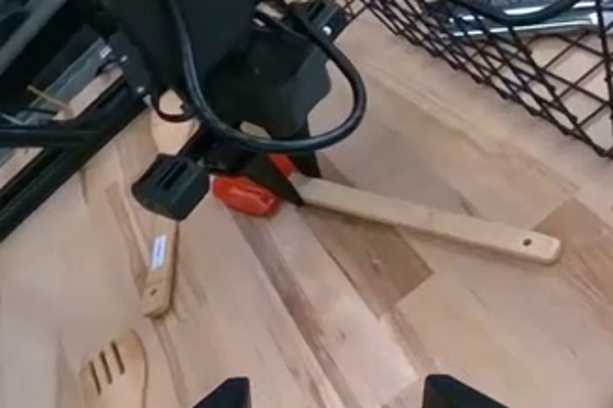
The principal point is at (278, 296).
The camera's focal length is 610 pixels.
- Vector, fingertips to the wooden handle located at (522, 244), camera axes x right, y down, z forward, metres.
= 0.117, -0.046, 0.220
